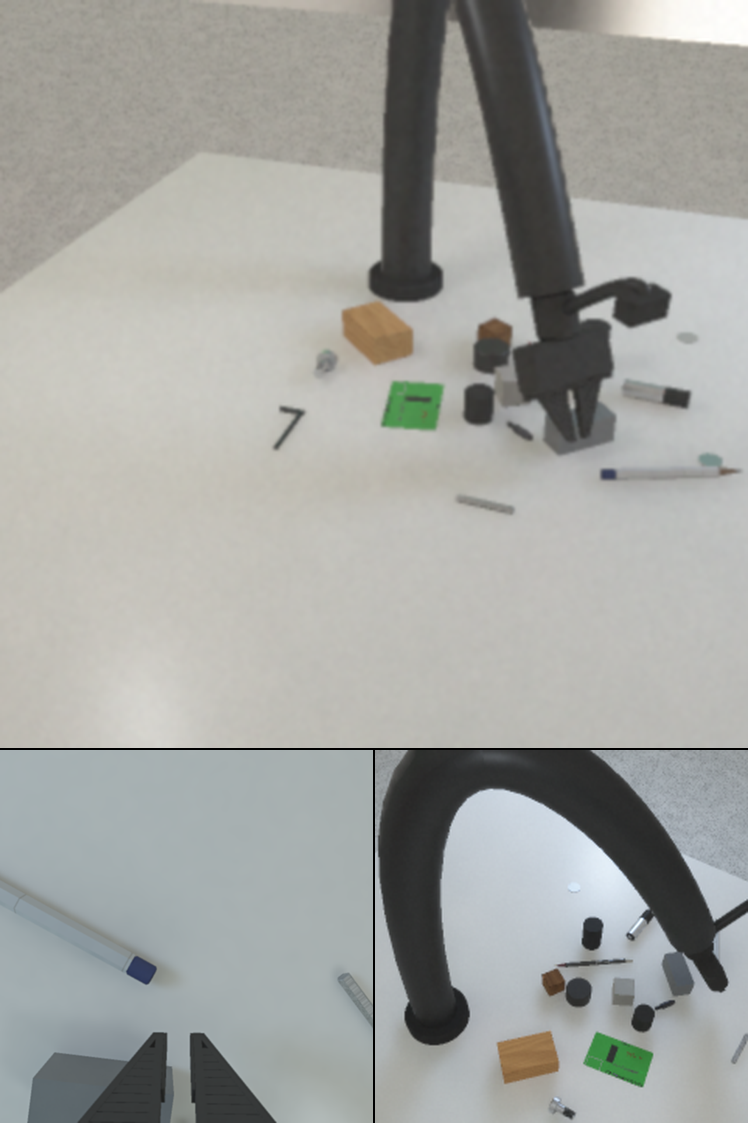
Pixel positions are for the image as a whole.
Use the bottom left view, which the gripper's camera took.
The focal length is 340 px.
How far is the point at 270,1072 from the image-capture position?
7.08 inches

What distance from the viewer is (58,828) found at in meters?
0.168

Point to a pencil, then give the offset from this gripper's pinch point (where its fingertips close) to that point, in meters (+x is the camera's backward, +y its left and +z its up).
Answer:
[46, 917], offset (-0.019, 0.063, 0.051)

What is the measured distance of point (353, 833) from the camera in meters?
0.179

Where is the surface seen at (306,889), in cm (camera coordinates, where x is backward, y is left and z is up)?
(-17.8, -6.1, 2.4)

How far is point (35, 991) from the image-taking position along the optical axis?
17.0 centimetres

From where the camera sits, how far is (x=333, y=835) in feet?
0.583

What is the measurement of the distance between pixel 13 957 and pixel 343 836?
178 millimetres

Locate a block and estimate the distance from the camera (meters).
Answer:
[78, 1087], 0.144 meters

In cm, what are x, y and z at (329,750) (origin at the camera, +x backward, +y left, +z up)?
(-17.6, -7.2, 9.4)

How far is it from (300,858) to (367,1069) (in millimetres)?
116

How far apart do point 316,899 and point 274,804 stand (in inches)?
2.07

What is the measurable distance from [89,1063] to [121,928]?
2.65 inches

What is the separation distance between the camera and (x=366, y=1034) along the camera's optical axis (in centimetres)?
18.3

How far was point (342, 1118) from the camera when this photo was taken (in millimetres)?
183

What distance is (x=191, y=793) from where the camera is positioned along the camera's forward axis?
17.2cm
